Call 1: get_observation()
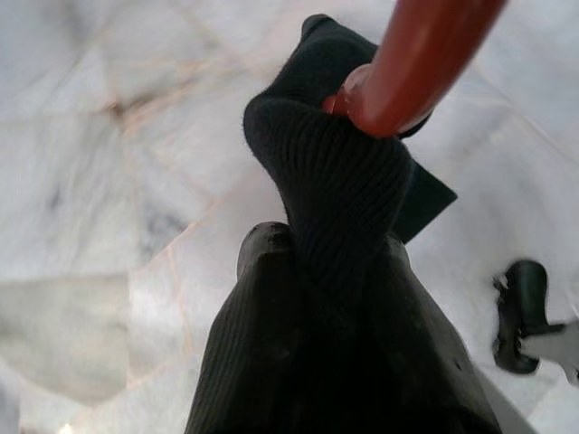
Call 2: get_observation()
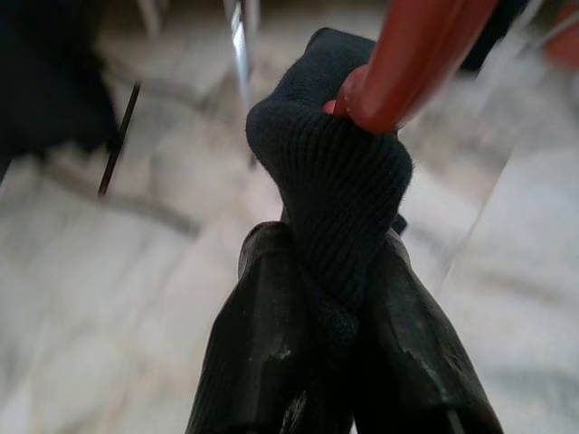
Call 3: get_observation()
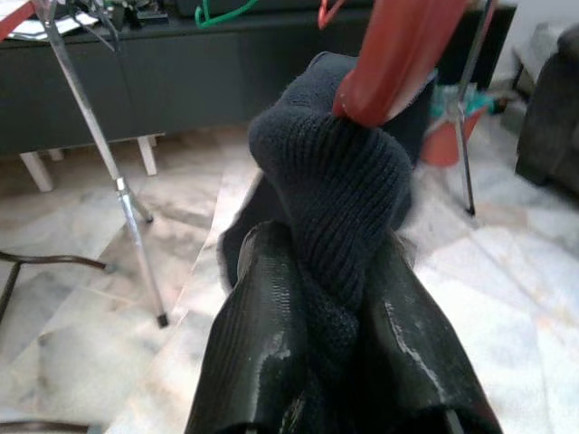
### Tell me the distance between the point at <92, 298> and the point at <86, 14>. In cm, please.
87cm

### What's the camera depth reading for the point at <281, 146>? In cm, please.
7cm

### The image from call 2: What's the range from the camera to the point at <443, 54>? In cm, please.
6cm

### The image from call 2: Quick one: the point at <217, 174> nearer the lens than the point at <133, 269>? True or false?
false

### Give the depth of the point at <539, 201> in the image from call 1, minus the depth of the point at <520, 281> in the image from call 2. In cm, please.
-22cm

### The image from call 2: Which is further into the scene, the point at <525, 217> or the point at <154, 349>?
the point at <525, 217>

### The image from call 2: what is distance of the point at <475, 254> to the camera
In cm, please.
86cm

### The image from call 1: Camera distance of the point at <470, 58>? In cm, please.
7cm

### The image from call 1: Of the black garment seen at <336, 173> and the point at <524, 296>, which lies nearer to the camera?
the black garment seen at <336, 173>

